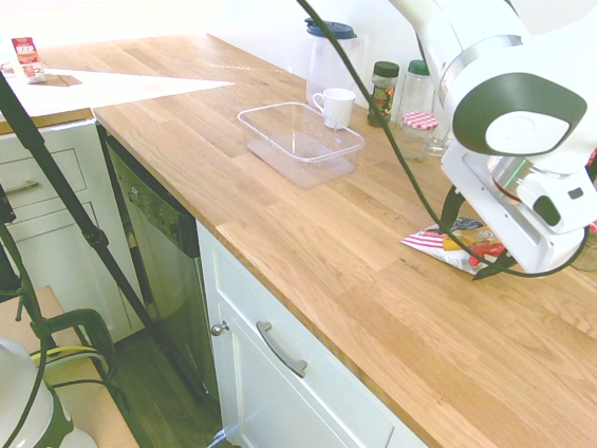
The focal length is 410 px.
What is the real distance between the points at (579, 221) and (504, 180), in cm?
8.2
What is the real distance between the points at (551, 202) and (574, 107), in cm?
10.9
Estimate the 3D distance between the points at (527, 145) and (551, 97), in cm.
4.5
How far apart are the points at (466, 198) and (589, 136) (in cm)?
18.0
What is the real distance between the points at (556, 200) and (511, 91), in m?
0.144
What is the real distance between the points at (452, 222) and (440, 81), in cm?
25.4
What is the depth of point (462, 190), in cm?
54.0
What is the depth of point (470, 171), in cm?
51.8
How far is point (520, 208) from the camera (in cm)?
46.9
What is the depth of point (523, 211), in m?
0.463
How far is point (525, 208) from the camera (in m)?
0.447
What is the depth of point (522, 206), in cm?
46.1
